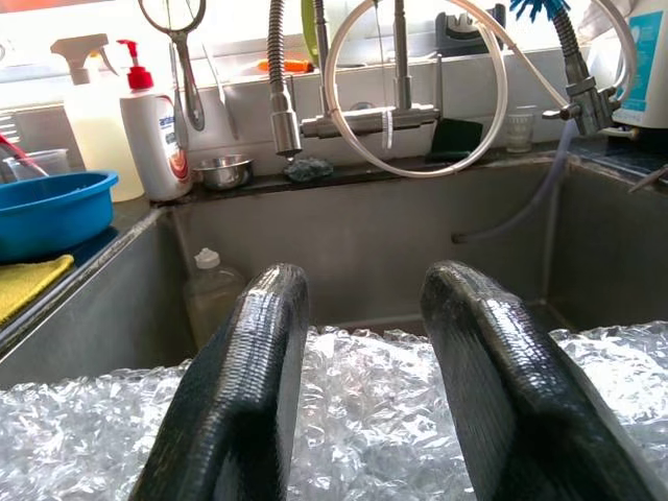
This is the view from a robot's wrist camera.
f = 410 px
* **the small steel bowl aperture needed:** 6.8 centimeters
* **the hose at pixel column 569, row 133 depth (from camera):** 53.3 centimeters
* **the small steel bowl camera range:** 54.3 centimeters
